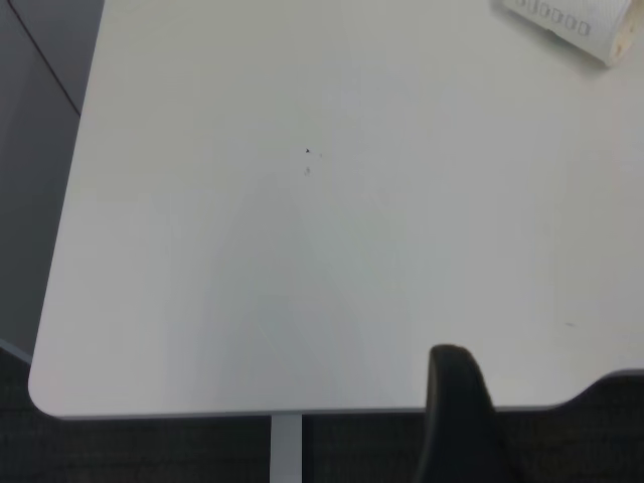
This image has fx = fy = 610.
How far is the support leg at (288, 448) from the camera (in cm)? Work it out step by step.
Physical size ~ 6.1 cm
Opposite edges: (271, 448), (301, 448)
Size in the image = 301 - 271 = 30 px
Distance = focal length * physical size / size in the image = 610 * 6.1 / 30 = 124.0 cm
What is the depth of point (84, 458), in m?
1.289
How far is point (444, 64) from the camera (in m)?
0.604
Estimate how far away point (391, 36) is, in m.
0.624
